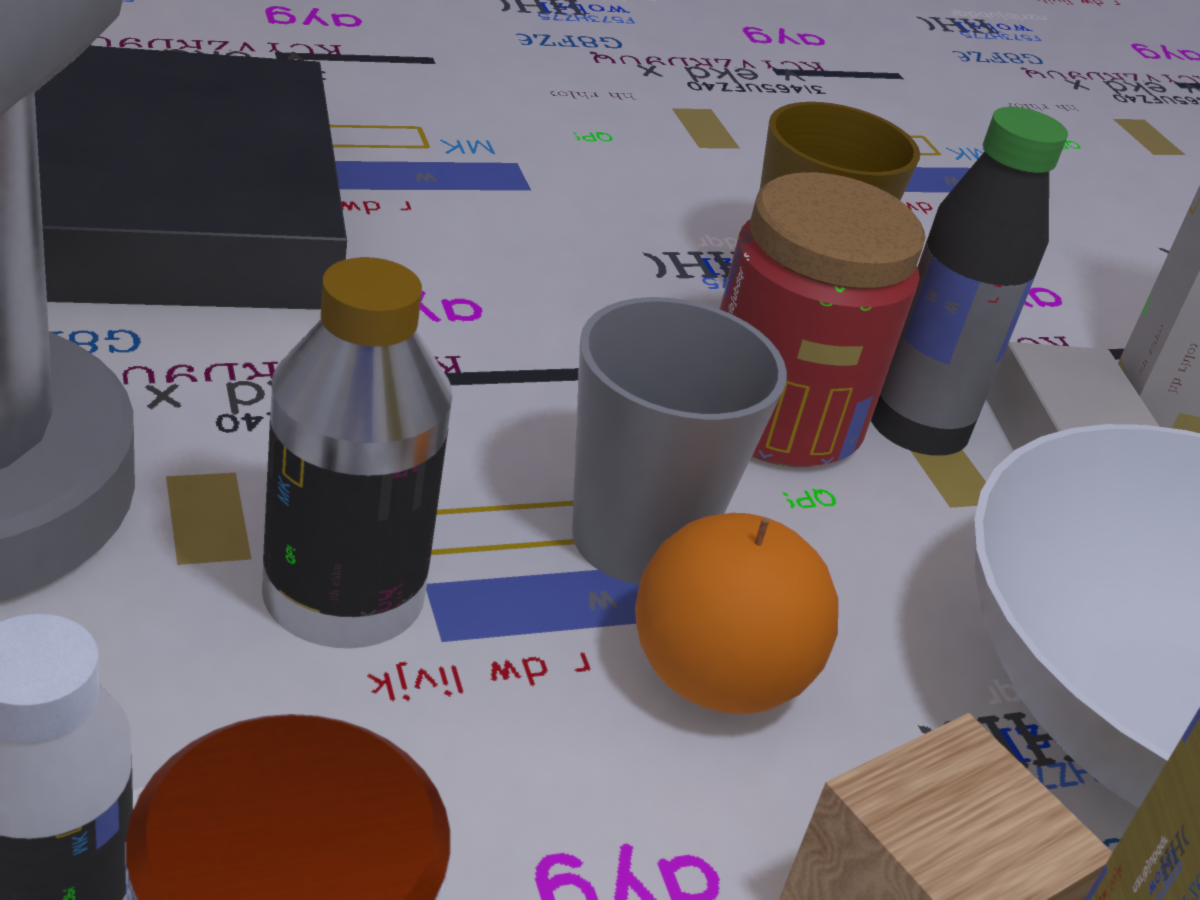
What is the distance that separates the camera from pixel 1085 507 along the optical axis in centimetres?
59.8

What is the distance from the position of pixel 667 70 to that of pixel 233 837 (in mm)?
722

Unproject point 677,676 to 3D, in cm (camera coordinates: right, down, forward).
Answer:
(2.5, 7.4, 50.2)

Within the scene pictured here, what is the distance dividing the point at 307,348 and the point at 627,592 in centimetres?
16.2

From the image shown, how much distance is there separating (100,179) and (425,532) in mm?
263

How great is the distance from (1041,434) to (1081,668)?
0.125 metres

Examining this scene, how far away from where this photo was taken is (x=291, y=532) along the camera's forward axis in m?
0.496

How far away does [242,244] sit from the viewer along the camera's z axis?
64.9 cm

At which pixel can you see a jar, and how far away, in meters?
(825, 305), 0.590 meters

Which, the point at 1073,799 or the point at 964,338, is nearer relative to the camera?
the point at 1073,799

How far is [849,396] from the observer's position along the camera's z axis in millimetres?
621

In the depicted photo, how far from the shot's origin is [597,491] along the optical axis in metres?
0.551

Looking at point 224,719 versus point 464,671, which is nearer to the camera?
point 224,719

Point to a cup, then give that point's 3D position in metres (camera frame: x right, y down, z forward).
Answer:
(656, 447), at (0.019, -0.001, 0.522)

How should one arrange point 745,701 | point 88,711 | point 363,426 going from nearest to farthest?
point 88,711, point 363,426, point 745,701

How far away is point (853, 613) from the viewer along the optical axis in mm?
580

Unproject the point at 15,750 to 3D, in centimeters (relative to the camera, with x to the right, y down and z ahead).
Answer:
(-13.9, 7.2, 36.4)

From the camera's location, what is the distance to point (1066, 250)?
0.848 metres

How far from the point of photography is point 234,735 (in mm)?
329
